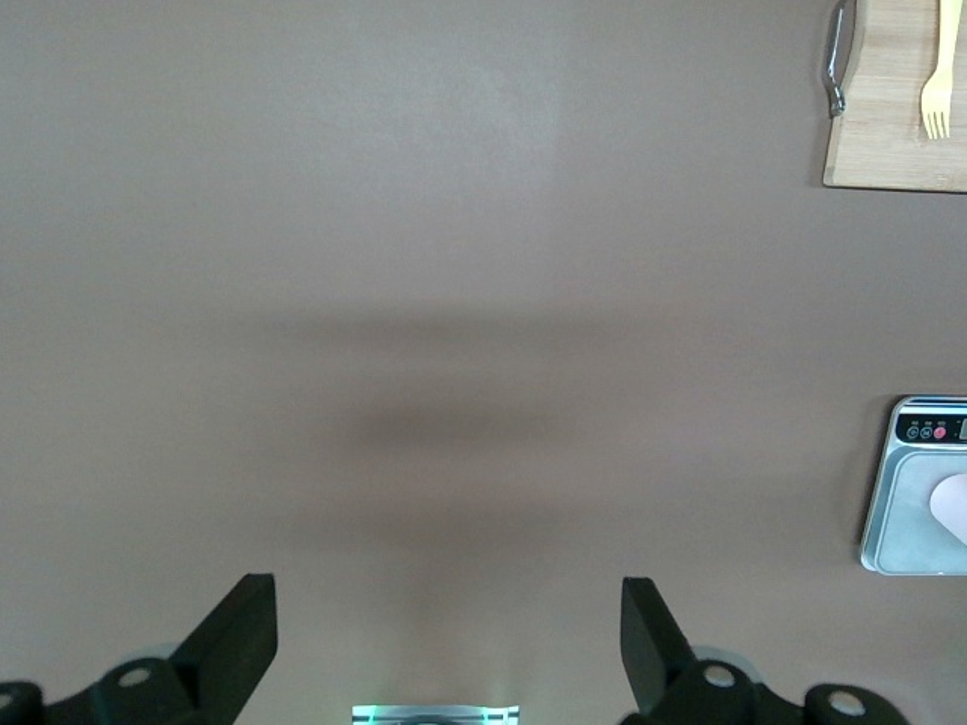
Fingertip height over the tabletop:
0.406m
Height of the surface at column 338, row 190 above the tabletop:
0.000m
